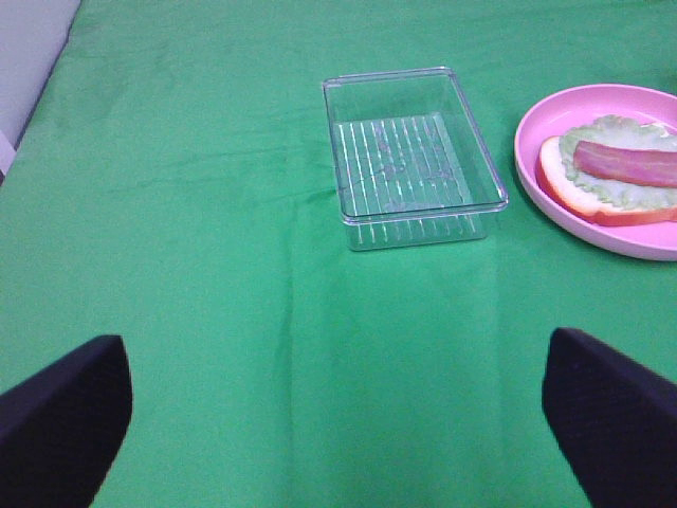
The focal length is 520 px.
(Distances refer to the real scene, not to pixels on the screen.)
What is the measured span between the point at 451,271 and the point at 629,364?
33.3 centimetres

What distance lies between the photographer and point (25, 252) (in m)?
0.46

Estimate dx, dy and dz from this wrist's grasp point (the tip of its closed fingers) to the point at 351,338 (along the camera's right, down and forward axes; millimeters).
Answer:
(12, 49, 273)

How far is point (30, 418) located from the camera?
0.275 ft

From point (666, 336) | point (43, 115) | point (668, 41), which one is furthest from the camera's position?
point (668, 41)

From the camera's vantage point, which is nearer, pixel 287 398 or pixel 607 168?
pixel 287 398

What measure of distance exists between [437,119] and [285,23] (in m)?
0.27

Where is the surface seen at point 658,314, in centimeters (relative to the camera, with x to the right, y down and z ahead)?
(24.4, 6.4, 39.9)

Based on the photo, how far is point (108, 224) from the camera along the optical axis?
472 mm

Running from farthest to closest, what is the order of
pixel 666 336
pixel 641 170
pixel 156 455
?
pixel 641 170 → pixel 666 336 → pixel 156 455

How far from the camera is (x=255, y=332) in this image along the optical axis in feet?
1.31

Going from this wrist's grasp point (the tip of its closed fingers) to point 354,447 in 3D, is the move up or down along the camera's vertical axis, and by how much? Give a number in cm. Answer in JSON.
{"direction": "down", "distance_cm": 11.0}

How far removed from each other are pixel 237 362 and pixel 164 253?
0.415 ft

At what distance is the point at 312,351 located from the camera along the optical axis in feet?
1.27

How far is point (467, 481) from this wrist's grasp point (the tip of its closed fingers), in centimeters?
25.7

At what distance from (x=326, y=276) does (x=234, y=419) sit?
13.1 cm

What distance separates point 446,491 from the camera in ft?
1.07

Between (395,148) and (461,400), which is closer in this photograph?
(461,400)

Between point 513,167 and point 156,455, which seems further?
point 513,167

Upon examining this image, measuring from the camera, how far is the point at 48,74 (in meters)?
0.62

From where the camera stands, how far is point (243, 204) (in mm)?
483

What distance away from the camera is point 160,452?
346 millimetres

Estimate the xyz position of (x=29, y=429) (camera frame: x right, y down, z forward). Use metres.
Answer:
(-0.049, 0.031, 0.083)

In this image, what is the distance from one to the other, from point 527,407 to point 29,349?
0.36 m

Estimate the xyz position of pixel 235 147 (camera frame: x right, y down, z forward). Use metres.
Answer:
(-0.103, -0.085, 0.533)

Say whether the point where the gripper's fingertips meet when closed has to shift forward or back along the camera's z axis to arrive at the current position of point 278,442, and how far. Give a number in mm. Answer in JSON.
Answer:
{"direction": "forward", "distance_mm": 226}

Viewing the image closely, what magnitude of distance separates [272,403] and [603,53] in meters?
0.55
